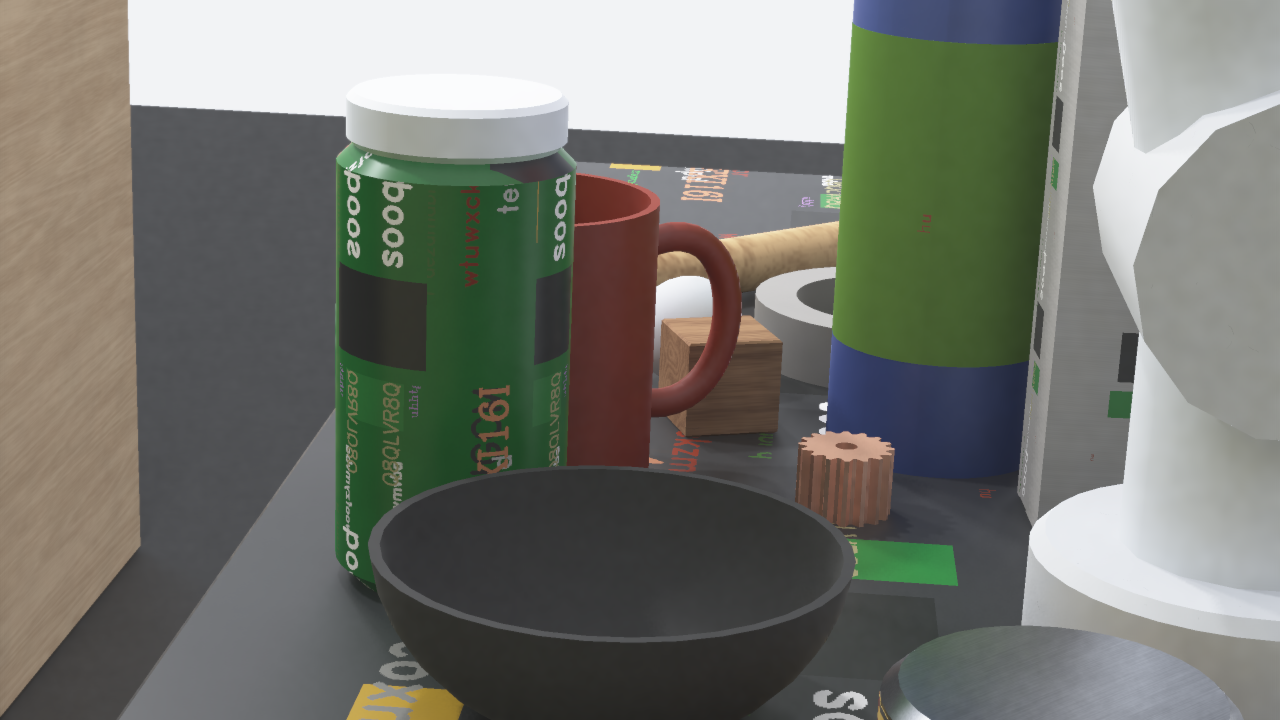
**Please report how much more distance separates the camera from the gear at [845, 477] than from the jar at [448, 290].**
104 millimetres more distance.

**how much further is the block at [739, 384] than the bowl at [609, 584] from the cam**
Close to 177 millimetres.

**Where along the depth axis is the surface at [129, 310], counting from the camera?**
Around 2574 millimetres.

